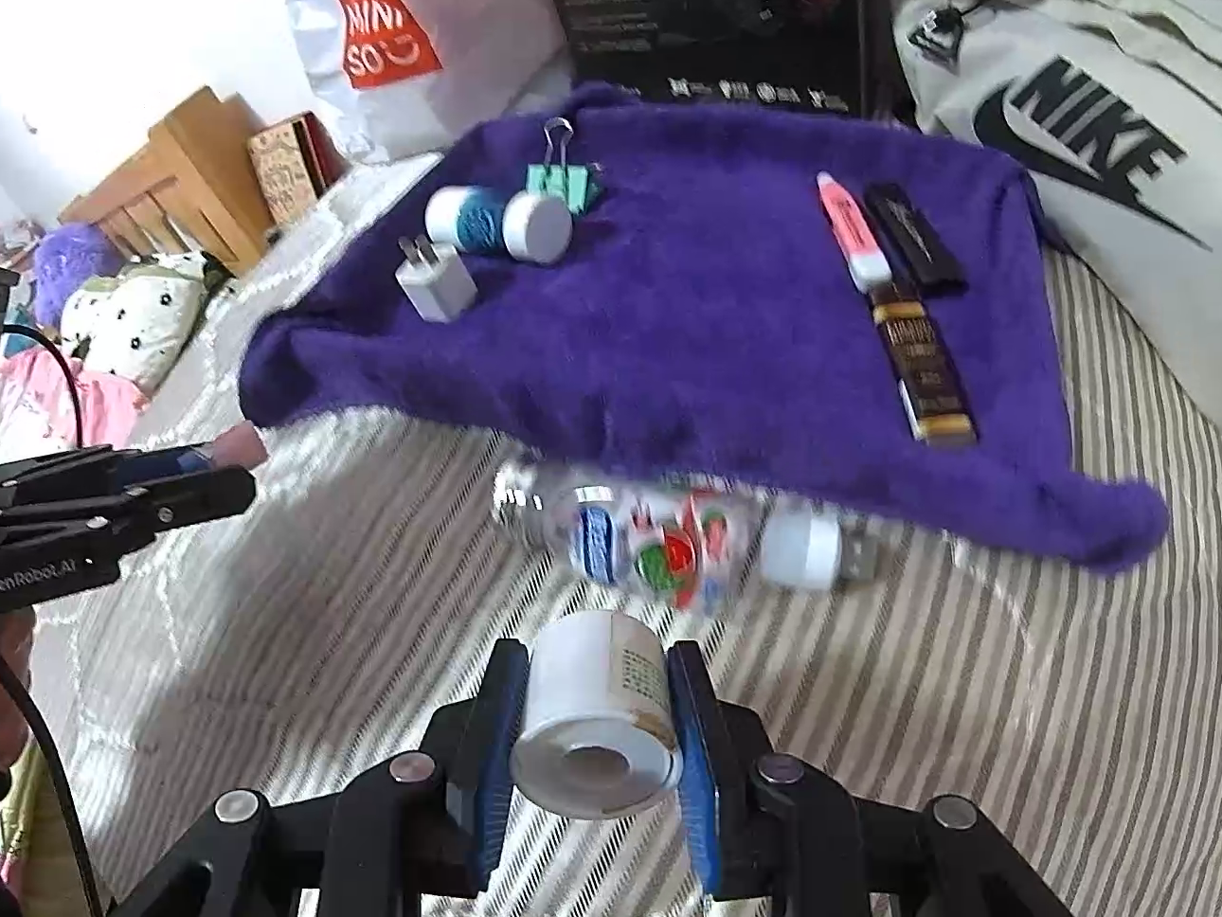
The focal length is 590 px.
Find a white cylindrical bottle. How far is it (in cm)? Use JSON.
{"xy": [600, 719], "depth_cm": 8.7}
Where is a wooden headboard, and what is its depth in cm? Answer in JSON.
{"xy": [178, 179], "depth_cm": 64.9}
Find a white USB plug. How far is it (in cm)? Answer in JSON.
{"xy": [813, 548], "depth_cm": 15.7}
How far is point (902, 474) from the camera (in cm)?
14.6
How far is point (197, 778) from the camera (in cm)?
19.1
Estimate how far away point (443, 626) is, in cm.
19.8
